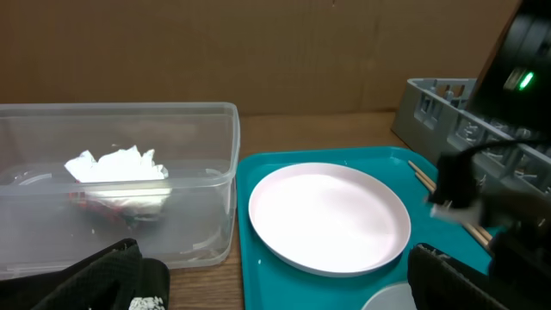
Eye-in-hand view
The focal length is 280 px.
Lining my fingers up with the crumpled napkin at 116,164 takes a sideways move of 18.9cm to the left.
The remaining forward travel before the fingers are even with the crumpled napkin at 116,164 is 21.9cm.
